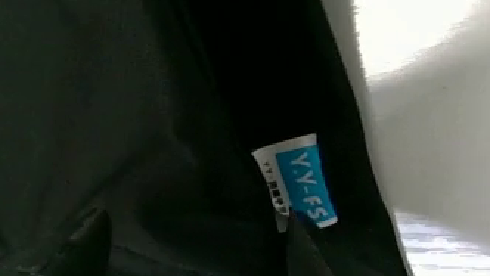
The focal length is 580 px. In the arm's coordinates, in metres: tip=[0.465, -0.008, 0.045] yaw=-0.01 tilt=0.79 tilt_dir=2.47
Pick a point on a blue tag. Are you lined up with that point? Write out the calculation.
Blue tag: at (298, 183)
Spot straight below the gripper: (221, 205)
Offset right in the image ≈ 0.018 m
Offset up in the image ≈ 0.008 m
Image right, in the arm's axes = (cos(yaw), sin(yaw)) = (cos(-0.01), sin(-0.01)) = (1.000, -0.010)
Image up, in the arm's axes = (-sin(yaw), cos(yaw)) = (0.010, 1.000)
Move = offset right · image right + offset up · image up = 0.018 · (1.000, -0.010) + 0.008 · (0.010, 1.000) = (0.018, 0.008) m
New position = tip + move = (0.465, -0.008) + (0.018, 0.008) = (0.483, 0.000) m
Length of the move = √(0.018² + 0.008²) = 0.01970 m
Lined up (within 0.02 m)? 0.01970 < 0.02, so yes
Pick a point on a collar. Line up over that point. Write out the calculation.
Collar: at (222, 18)
Spot straight below the gripper: (221, 205)
Offset right in the image ≈ -0.003 m
Offset up in the image ≈ 0.049 m
Image right, in the arm's axes = (cos(yaw), sin(yaw)) = (cos(-0.01), sin(-0.01)) = (1.000, -0.010)
Image up, in the arm's axes = (-sin(yaw), cos(yaw)) = (0.010, 1.000)
Move = offset right · image right + offset up · image up = -0.003 · (1.000, -0.010) + 0.049 · (0.010, 1.000) = (-0.003, 0.049) m
New position = tip + move = (0.465, -0.008) + (-0.003, 0.049) = (0.462, 0.041) m
Length of the move = √((-0.003)² + 0.049²) = 0.049 m
Lined up already (within 0.02 m)? 0.049 ≥ 0.02, so no
